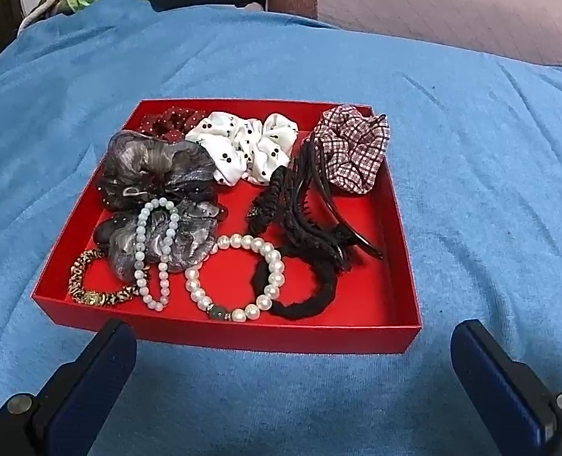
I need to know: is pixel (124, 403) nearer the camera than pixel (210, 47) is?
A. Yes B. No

A.

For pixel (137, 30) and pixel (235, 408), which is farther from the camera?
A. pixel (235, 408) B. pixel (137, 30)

B.

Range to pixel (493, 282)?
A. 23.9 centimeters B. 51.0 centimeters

A.

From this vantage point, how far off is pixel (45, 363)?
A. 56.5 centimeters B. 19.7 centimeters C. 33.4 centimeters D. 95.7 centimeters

B.

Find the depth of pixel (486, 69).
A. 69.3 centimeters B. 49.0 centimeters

B.

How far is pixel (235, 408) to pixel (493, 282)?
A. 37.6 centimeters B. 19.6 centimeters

B.

